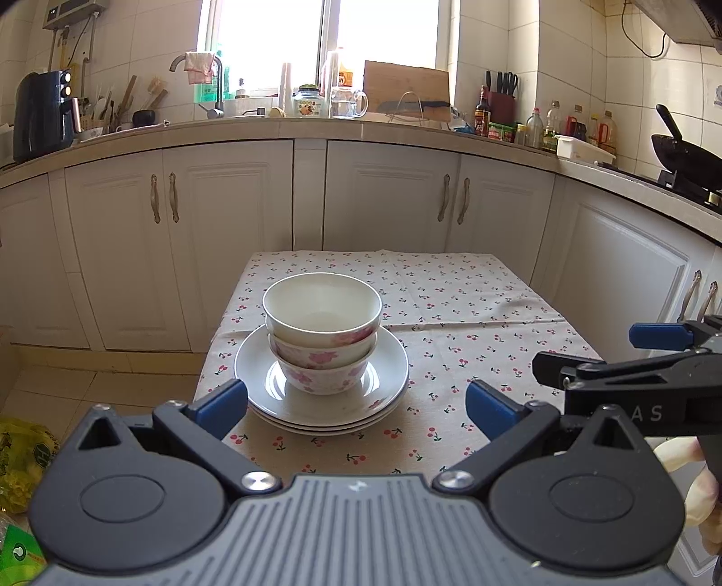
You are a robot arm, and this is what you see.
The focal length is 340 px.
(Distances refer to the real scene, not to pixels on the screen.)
What is the distance between the point at (163, 293) and the point at (599, 80), measured point to point? Roughly is fine. 2.00 m
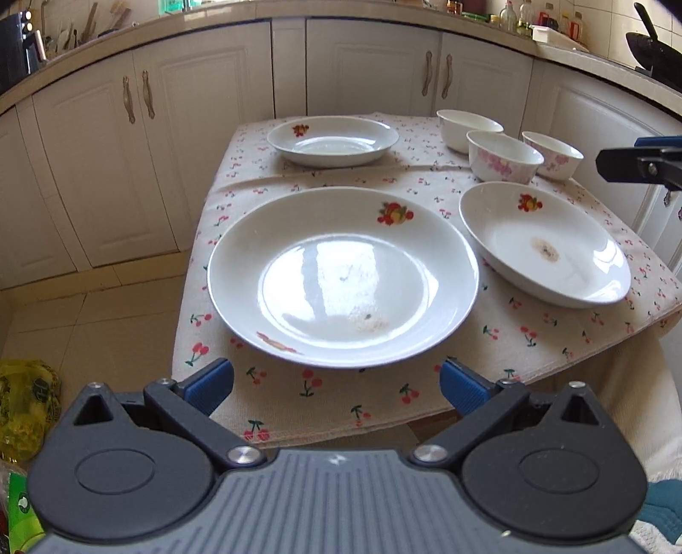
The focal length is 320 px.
What is the distance between the point at (192, 41) and the point at (510, 134), measured point to point? Roughly is fine. 1.06 m
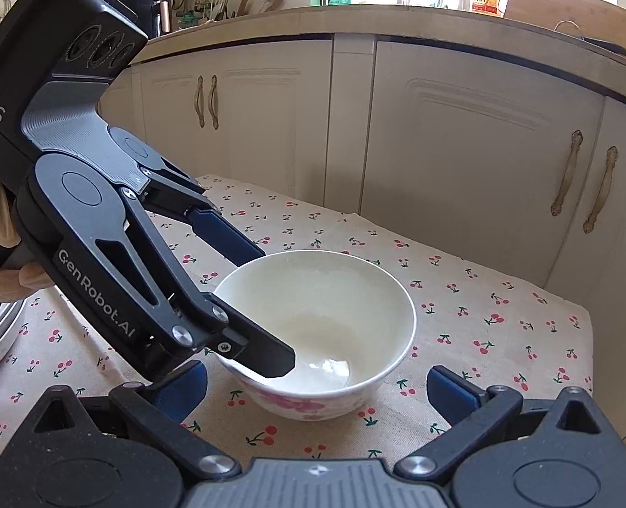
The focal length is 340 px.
What is the distance between the point at (423, 422) and the point at (157, 63), measured point to point? Roughly is fine. 1.12 m
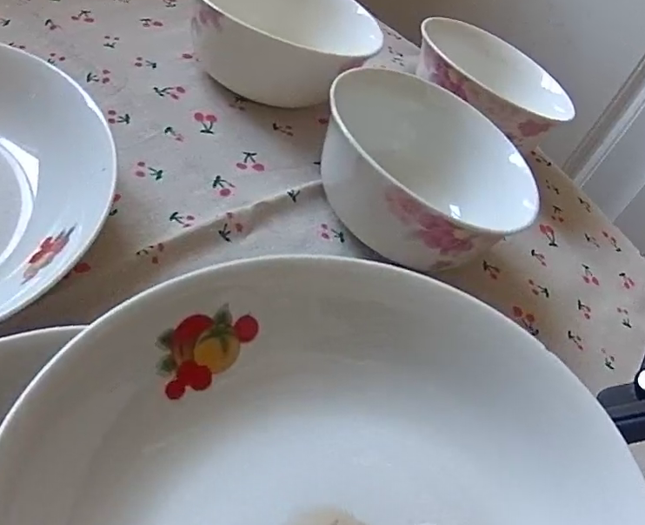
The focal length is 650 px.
What is the distance between the point at (13, 190) and the point at (73, 163), measured point to point? Roughly is fine. 0.03 m
